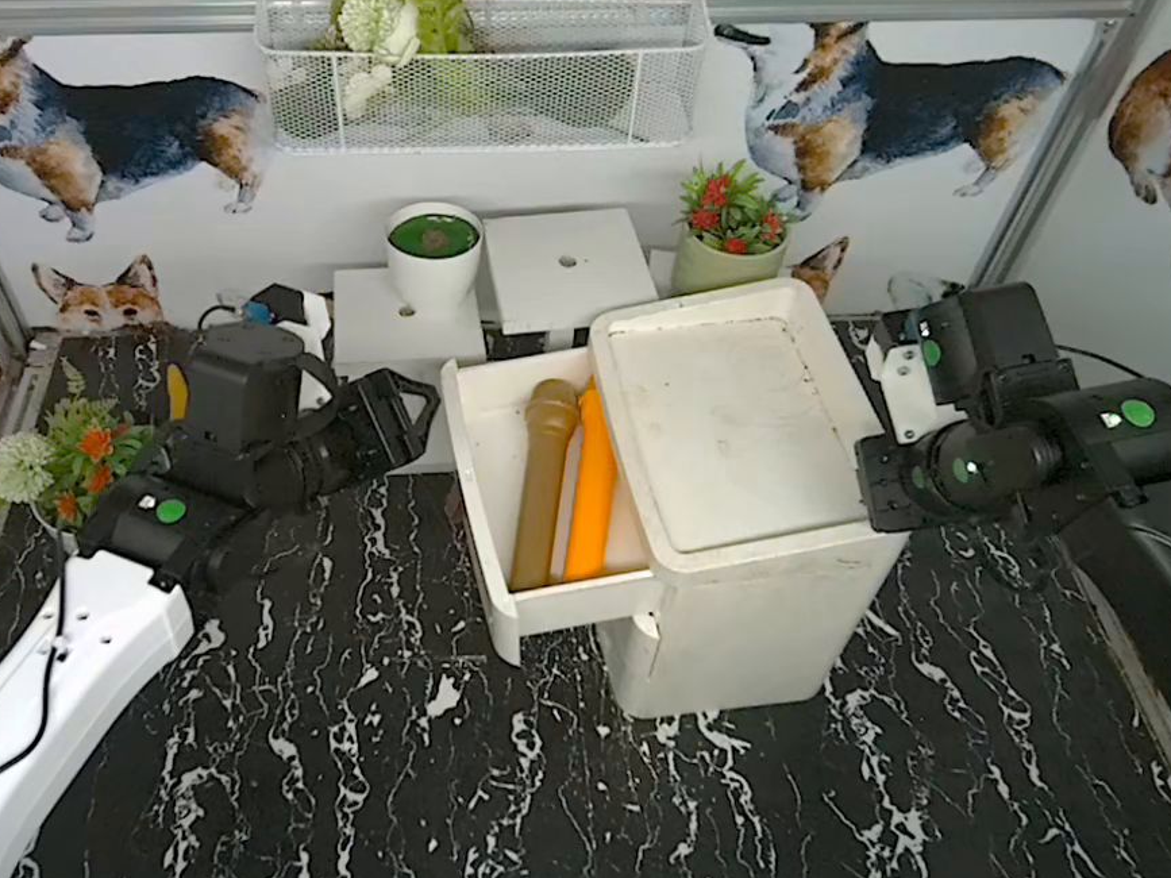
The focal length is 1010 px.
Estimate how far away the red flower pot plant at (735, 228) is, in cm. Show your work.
True size ≈ 10.8 cm
Edge pixels: (678, 228), (792, 228)
Size in the image = 792 - 678 = 114 px
Depth = focal length * true size / size in the image = 1010 * 10.8 / 114 = 95.7 cm
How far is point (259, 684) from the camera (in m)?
0.945
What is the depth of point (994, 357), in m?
0.561
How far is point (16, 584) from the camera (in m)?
1.025
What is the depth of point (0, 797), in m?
0.435
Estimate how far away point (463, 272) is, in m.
0.992
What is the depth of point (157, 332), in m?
1.257
